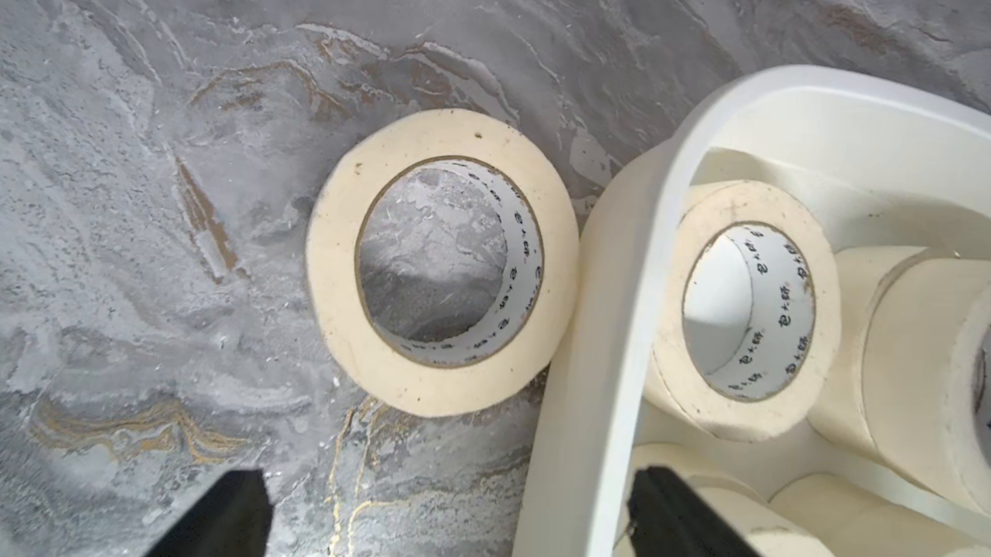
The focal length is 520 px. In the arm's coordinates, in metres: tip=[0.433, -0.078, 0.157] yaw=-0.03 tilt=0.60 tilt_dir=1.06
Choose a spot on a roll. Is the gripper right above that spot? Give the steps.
Roll: pixel (448, 376)
Where the gripper would land: (366, 368)
Gap right in the picture: about 0.033 m
Gap up in the picture: about -0.006 m
Picture right, in the arm's axes = (cos(yaw), sin(yaw)) = (cos(-0.03), sin(-0.03)) = (1.000, -0.030)
Picture up, in the arm's axes = (-sin(yaw), cos(yaw)) = (0.030, 1.000)
Move = gap right * picture right + gap up * picture up = 0.033 * (1.000, -0.030) + (-0.006) * (0.030, 1.000) = (0.033, -0.007) m
Goal = tip + move = (0.433, -0.078) + (0.033, -0.007) = (0.466, -0.085) m
Length of the move = sqrt(0.033^2 + (-0.007)^2) = 0.034 m
Lined up (within 0.02 m)? 0.034 >= 0.02, so no
